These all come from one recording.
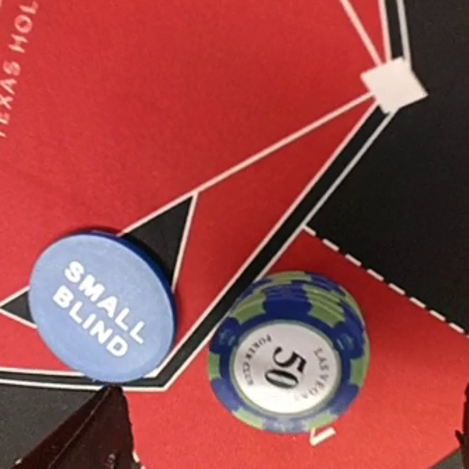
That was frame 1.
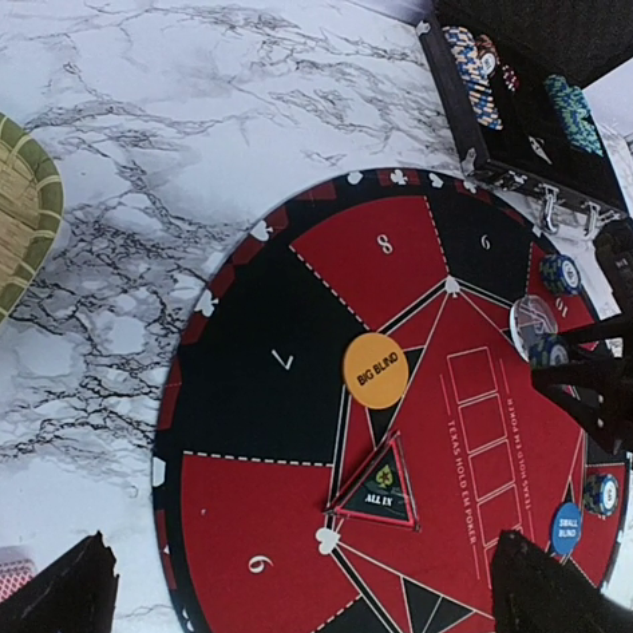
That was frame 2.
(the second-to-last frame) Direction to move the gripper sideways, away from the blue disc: right.
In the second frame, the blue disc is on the right.
